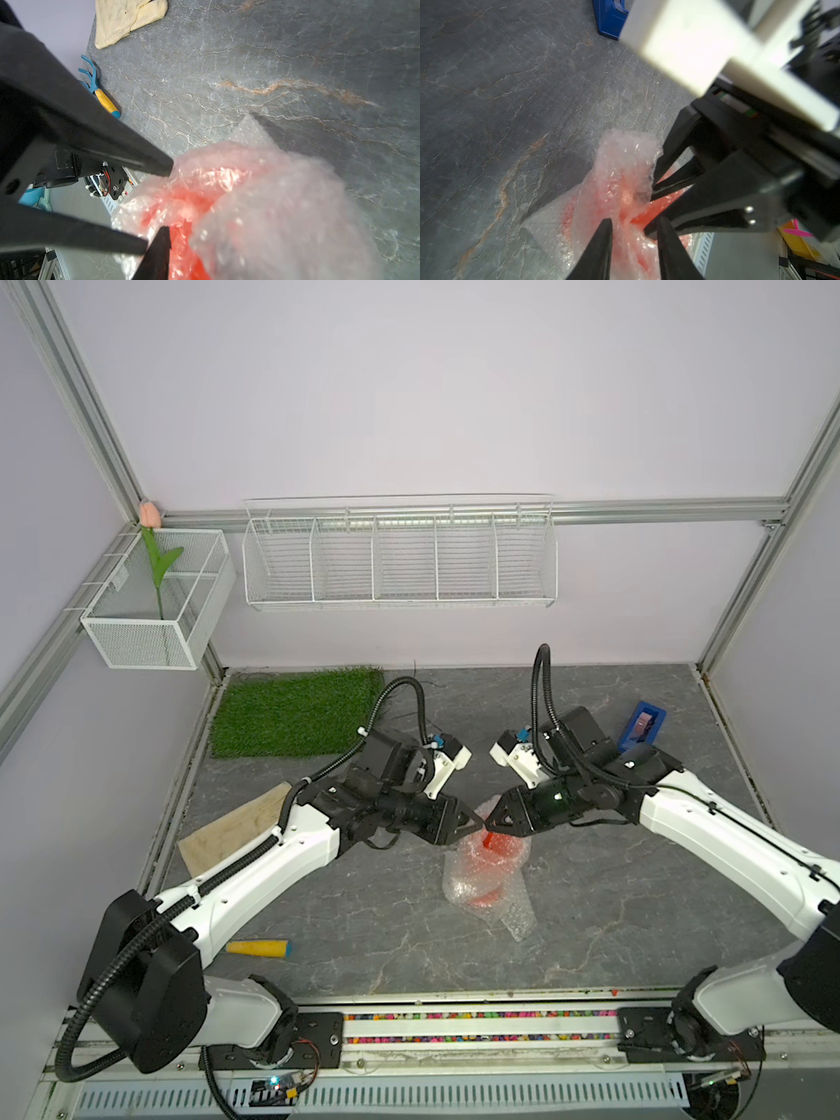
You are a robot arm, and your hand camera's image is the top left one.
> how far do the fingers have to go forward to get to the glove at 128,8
15.3 in.
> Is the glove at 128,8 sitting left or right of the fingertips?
Left.
